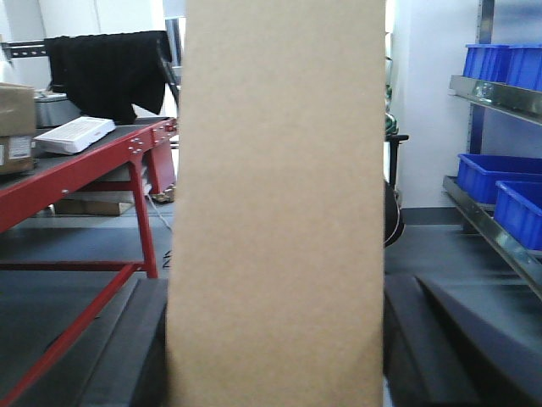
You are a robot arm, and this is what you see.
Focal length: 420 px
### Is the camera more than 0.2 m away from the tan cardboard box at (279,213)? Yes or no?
No

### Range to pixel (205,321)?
About 8.6 cm

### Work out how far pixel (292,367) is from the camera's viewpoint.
About 8.5 cm

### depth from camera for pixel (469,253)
About 220.1 cm

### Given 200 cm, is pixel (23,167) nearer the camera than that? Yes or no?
Yes

